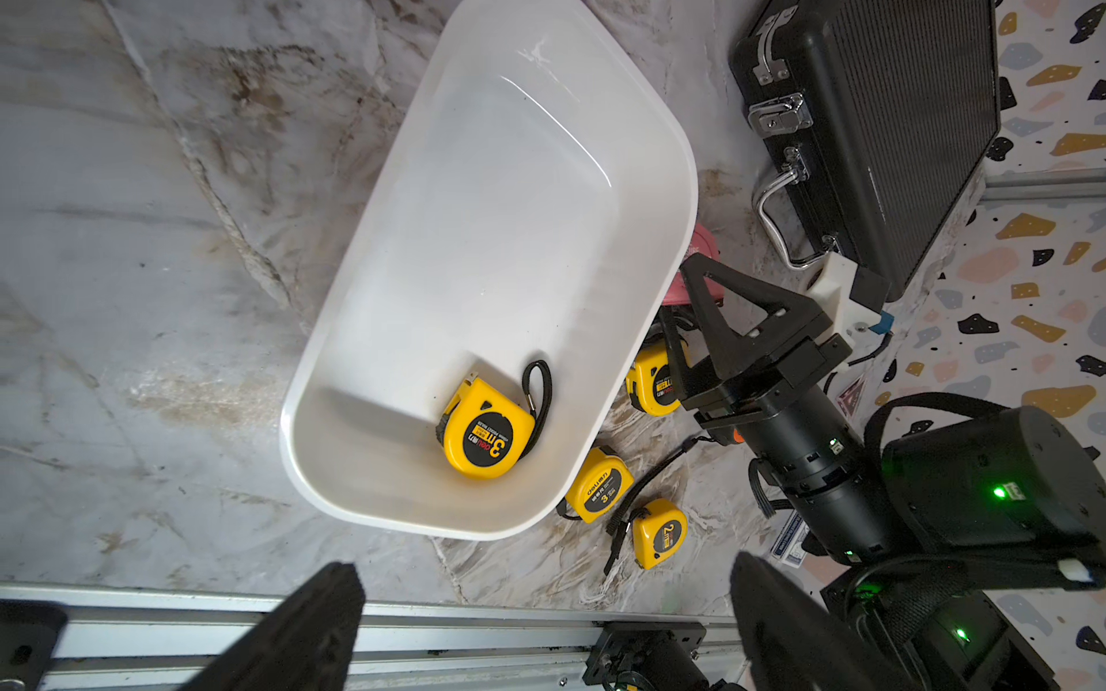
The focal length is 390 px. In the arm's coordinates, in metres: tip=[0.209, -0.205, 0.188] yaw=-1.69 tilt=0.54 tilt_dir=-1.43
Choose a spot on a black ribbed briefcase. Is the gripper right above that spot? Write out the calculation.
Black ribbed briefcase: at (866, 80)
Where the gripper would land: (405, 361)
Gap right in the image ≈ 0.320 m
Gap up in the image ≈ 0.162 m
Image right, in the arm's axes = (cos(yaw), sin(yaw)) = (cos(-1.69), sin(-1.69)) = (-0.119, -0.993)
Image up, in the arm's axes = (-sin(yaw), cos(yaw)) = (0.993, -0.119)
Move = gap right · image right + gap up · image up = 0.320 · (-0.119, -0.993) + 0.162 · (0.993, -0.119) = (0.123, -0.337) m
New position = tip + move = (0.209, -0.205) + (0.123, -0.337) = (0.332, -0.542) m
Length of the move = √(0.123² + (-0.337)²) = 0.359 m
Lined up (within 0.02 m)? 0.359 ≥ 0.02, so no
